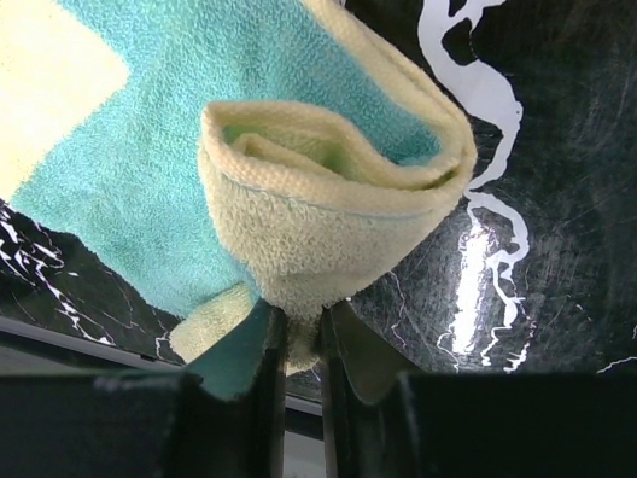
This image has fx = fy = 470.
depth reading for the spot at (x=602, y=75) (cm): 10.1
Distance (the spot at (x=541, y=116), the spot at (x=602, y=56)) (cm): 1.7
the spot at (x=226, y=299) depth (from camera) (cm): 16.1
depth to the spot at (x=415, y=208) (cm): 10.3
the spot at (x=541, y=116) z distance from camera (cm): 11.1
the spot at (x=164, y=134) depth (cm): 13.2
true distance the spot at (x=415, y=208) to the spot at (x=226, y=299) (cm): 8.3
